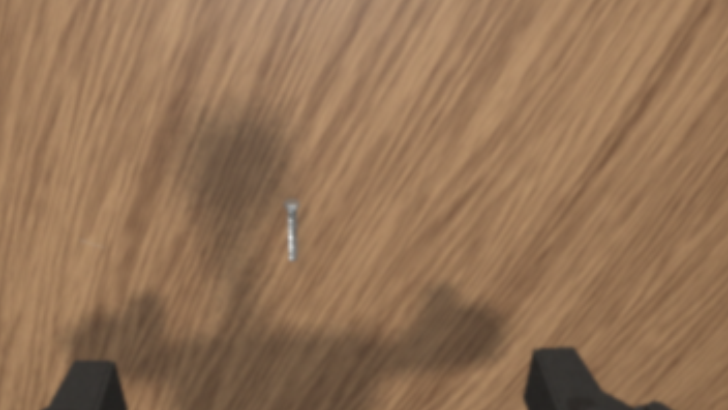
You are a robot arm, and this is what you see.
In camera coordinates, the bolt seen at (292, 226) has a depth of 24 centimetres.
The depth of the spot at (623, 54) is 22 centimetres.
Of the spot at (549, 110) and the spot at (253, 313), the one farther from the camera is the spot at (253, 313).
